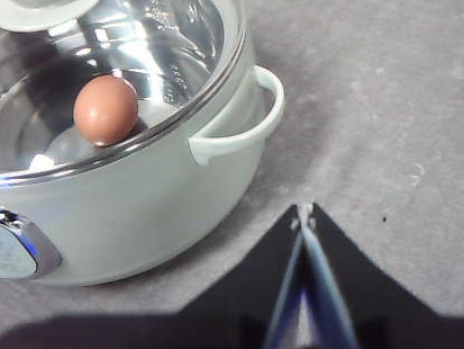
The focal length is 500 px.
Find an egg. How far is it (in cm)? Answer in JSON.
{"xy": [106, 109], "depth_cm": 35.8}
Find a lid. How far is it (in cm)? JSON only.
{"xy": [83, 32], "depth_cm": 42.1}
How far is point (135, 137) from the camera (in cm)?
27.4
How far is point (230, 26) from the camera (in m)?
0.342
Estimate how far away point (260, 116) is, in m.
0.350
